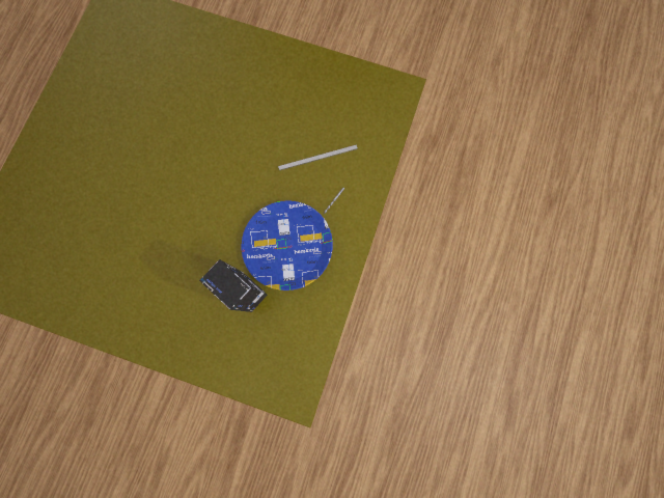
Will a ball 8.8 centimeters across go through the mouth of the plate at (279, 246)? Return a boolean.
True
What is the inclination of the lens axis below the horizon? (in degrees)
80°.
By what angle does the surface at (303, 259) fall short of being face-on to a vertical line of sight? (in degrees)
0°.
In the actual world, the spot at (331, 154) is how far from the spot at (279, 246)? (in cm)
22.9 centimeters.
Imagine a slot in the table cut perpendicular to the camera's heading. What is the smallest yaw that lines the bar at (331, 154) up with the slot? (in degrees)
16°.
